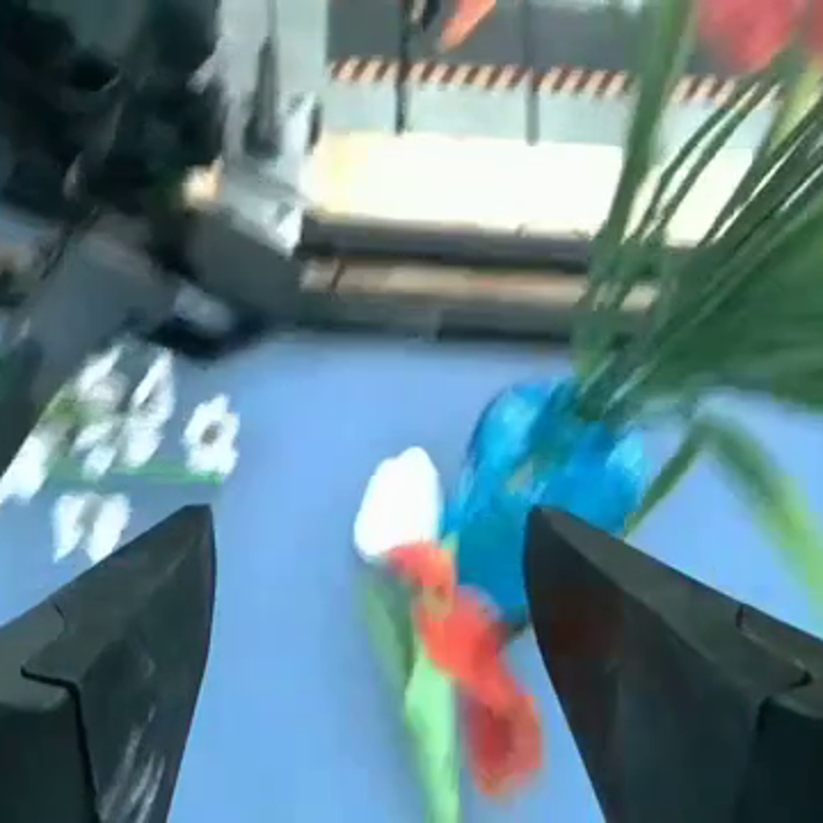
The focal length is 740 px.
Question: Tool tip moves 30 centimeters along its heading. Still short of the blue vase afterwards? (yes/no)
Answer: No

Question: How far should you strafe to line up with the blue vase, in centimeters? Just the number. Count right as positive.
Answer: 7.2

